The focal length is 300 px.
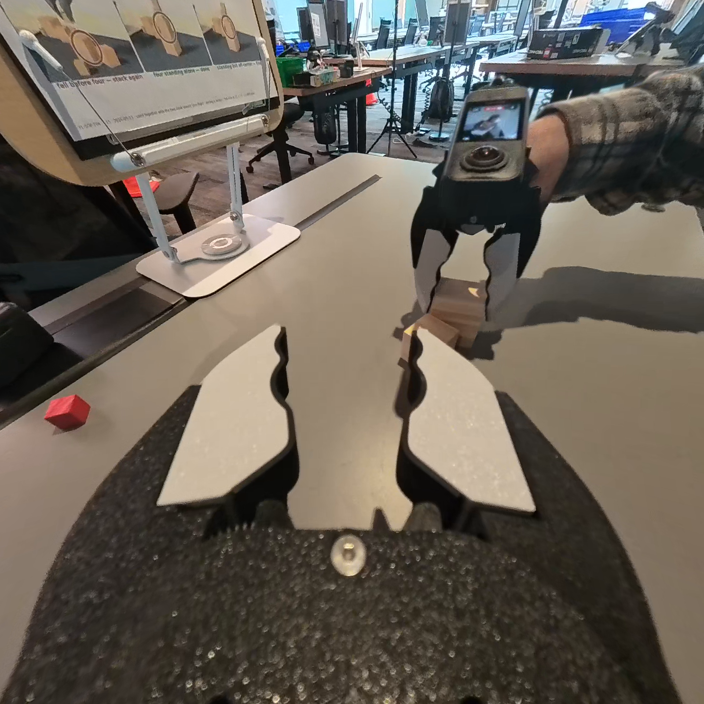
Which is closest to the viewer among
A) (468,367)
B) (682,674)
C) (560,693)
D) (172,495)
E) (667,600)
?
(560,693)

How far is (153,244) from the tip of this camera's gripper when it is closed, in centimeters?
80.5

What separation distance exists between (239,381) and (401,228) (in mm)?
493

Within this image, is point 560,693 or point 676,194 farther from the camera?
point 676,194

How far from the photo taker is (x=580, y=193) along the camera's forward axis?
29.5 cm

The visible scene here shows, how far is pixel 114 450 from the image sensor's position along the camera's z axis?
25.5cm

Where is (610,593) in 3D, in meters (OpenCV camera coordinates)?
(0.043, 0.040, 0.049)

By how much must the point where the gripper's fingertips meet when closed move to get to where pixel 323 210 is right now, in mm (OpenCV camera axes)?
(-54, -266, 430)

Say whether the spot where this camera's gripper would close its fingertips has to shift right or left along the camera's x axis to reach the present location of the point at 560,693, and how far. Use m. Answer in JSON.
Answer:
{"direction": "right", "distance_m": 0.027}

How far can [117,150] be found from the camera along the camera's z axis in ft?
0.956

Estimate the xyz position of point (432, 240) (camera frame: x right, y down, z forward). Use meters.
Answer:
(0.074, -0.103, 0.272)

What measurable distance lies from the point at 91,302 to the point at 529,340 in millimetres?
554

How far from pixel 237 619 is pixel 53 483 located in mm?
304

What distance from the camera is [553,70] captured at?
124.9 cm

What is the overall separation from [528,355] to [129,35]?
1.635 ft

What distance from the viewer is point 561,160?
257 mm

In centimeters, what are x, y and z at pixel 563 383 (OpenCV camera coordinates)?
(20.5, 3.0, 28.7)

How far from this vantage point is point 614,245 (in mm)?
451

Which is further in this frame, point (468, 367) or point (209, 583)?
point (468, 367)

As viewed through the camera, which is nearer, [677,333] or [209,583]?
[209,583]

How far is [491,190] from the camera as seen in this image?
16.3 centimetres

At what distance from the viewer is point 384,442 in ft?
0.828

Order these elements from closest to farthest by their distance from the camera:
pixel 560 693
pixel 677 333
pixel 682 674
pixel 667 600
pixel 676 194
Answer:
pixel 560 693
pixel 682 674
pixel 667 600
pixel 676 194
pixel 677 333

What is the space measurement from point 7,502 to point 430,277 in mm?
399

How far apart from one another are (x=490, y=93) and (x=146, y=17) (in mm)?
339

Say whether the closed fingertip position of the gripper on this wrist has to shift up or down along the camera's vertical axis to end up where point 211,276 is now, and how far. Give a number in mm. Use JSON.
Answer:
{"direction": "up", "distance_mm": 98}

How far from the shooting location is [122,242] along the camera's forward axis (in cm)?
70.3
